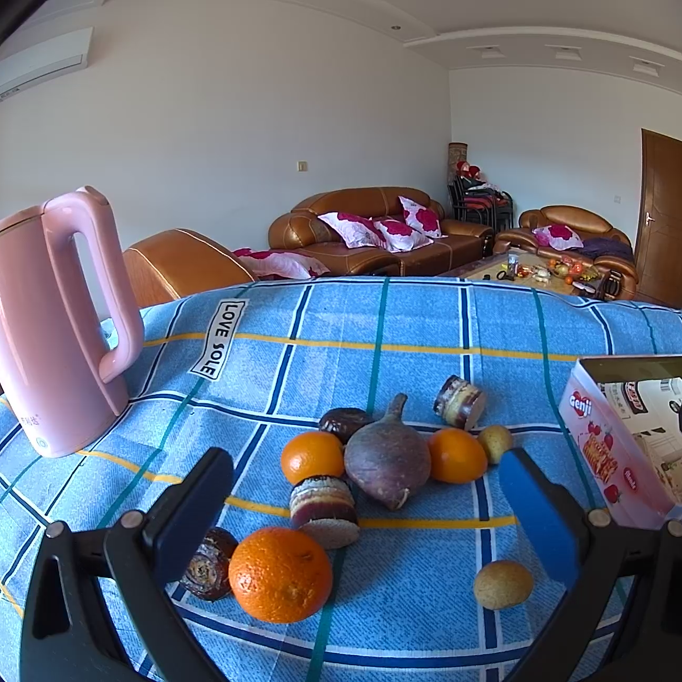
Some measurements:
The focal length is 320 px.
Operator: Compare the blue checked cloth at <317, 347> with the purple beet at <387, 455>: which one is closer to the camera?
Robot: The purple beet.
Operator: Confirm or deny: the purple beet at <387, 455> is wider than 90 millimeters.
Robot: No.
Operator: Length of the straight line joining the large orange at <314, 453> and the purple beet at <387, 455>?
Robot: 45 millimeters.
